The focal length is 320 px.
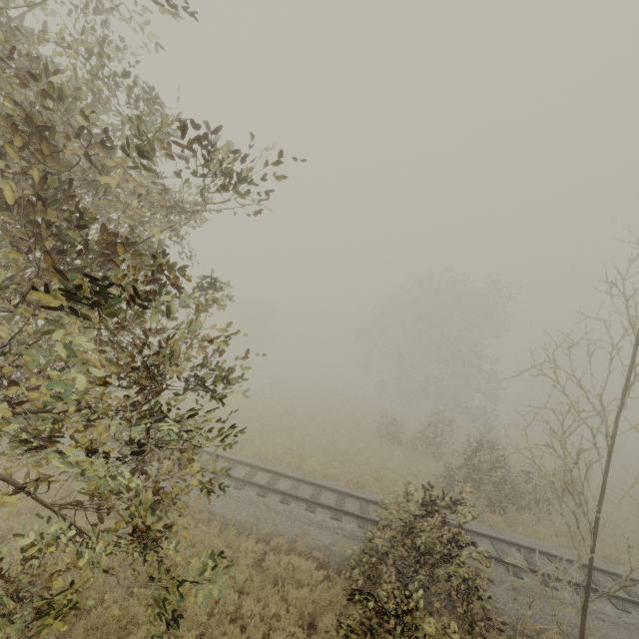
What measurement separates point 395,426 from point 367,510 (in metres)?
12.4

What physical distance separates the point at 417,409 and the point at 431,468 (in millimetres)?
22749

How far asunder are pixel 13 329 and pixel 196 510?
28.8 feet

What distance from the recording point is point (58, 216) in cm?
313

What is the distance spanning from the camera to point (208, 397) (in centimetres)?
2716

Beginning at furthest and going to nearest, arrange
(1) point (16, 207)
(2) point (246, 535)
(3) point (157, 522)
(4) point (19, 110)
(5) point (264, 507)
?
(5) point (264, 507) > (2) point (246, 535) > (3) point (157, 522) > (4) point (19, 110) > (1) point (16, 207)

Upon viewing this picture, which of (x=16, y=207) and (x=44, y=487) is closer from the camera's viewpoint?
(x=16, y=207)

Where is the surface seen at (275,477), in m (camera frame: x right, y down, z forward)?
(-1.94, 6.93, 13.98)

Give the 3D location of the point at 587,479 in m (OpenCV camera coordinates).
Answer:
(6.24, 3.73, 7.44)

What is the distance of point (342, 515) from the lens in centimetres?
1214

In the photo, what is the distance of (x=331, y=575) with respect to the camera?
9.63 meters

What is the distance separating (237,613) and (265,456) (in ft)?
27.9

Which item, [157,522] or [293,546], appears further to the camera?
[293,546]

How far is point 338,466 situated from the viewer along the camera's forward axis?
57.1 ft

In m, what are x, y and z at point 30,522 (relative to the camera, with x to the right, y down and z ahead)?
(-8.21, 5.77, 9.07)

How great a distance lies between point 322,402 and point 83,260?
109 ft

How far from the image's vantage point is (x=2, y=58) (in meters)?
2.47

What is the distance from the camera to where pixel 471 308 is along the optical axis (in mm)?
34812

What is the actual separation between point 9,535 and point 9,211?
10.1 metres

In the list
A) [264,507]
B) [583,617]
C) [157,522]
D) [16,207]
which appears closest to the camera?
[16,207]

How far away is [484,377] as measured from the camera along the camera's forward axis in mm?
34469

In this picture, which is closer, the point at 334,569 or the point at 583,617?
the point at 583,617

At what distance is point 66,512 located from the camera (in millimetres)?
10078
